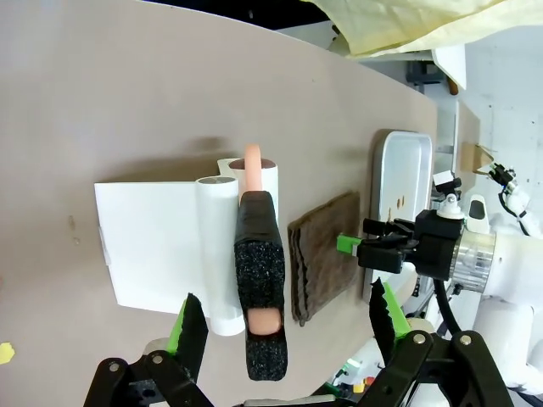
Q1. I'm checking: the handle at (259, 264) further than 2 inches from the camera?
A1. Yep

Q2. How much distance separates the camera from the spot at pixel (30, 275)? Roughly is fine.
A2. Approximately 7 inches

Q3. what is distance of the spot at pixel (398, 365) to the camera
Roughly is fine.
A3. Approximately 3 inches

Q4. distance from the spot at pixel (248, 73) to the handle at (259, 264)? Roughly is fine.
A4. Approximately 9 inches

